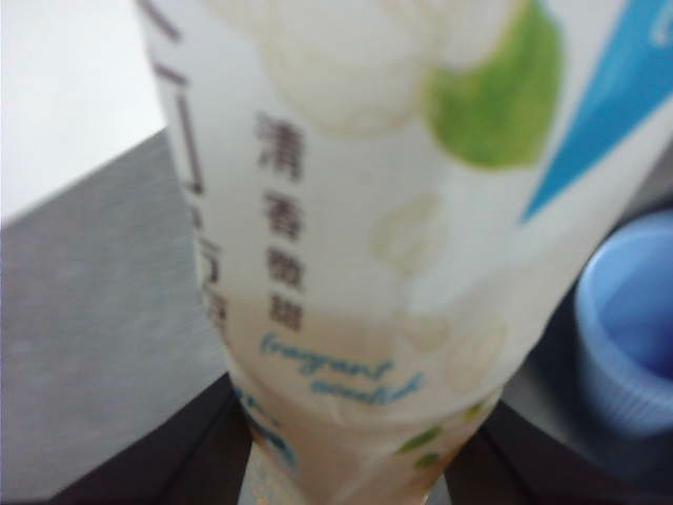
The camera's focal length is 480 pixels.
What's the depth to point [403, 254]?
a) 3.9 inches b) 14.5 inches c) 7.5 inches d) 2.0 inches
d)
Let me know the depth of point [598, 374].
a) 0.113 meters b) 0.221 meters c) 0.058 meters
b)
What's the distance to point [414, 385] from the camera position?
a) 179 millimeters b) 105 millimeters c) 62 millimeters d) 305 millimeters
c)
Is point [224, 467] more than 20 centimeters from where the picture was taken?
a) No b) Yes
a)
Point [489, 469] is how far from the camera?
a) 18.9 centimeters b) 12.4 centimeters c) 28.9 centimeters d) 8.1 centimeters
d)
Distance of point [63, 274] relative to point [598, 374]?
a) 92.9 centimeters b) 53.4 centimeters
b)
